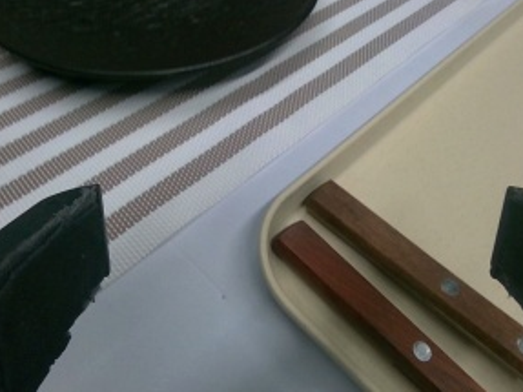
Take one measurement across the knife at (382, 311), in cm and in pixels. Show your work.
Actual size ~ 1.3 cm
Edge pixels: (366, 329), (391, 302)
Apparent size = sqrt((391 - 366)**2 + (329 - 302)**2) = 37 px
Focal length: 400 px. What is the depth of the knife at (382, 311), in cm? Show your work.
Distance from the camera = focal length * actual size / apparent size = 400 * 1.3 / 37 = 14.1 cm
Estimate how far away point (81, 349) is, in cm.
13.5
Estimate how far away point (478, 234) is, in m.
0.17
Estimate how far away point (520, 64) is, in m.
0.24
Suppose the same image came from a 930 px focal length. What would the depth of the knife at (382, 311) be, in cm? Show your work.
Distance from the camera = focal length * actual size / apparent size = 930 * 1.3 / 37 = 32.7 cm
